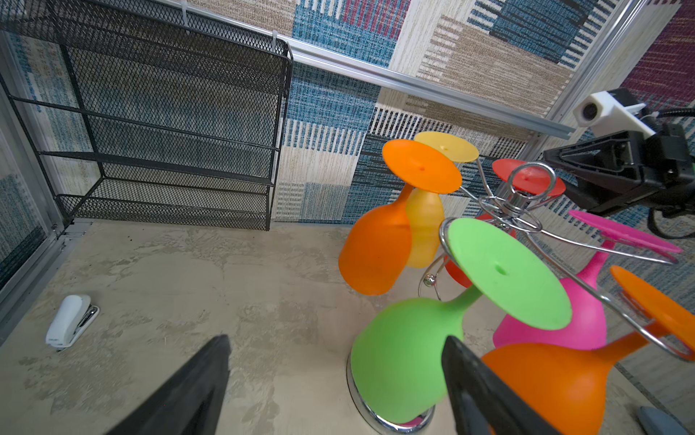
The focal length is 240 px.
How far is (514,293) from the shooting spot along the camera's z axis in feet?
0.446

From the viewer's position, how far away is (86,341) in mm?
342

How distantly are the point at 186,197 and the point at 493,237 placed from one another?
57.0cm

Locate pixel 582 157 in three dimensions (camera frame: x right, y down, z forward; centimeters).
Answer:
(30.0, -5.9, 29.3)

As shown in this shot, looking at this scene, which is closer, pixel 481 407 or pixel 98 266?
pixel 481 407

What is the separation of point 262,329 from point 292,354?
65 millimetres

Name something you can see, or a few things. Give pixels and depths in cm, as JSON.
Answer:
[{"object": "white stapler", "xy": [70, 320], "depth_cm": 32.6}]

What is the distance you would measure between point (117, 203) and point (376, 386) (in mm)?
553

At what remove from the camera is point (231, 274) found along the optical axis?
48.7cm

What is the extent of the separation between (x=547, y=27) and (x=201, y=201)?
889 millimetres

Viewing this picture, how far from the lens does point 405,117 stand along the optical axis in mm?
618

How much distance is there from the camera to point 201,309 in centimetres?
41.7

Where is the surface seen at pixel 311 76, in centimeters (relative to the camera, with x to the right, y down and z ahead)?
(-4.5, -26.1, 50.8)

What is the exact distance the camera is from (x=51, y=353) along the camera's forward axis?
1.057ft

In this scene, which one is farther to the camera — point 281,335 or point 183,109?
point 183,109

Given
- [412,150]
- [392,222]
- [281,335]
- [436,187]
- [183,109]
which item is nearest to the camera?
[436,187]

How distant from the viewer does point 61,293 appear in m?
0.381

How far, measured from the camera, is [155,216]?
52.6 cm
